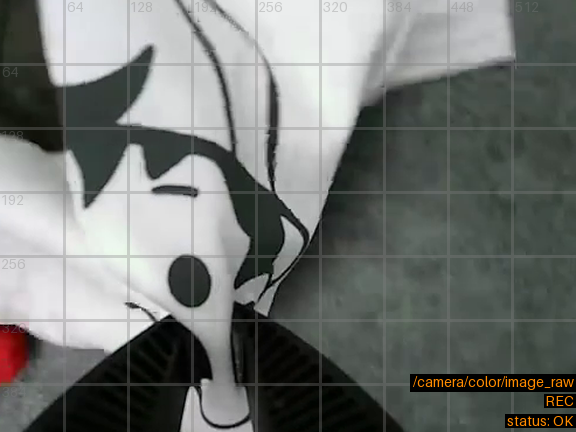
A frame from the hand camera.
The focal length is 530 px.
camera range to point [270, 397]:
9.5 centimeters
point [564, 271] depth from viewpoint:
23.7 centimeters
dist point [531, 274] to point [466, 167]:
5.7 centimeters
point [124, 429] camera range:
8.6 centimeters
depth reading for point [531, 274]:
23.7 centimeters
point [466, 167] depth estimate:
22.1 centimeters
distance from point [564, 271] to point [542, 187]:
4.0 centimeters
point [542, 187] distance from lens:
22.6 centimeters
